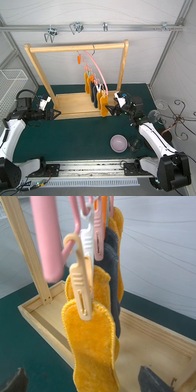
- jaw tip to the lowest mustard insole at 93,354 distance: 3.8 centimetres
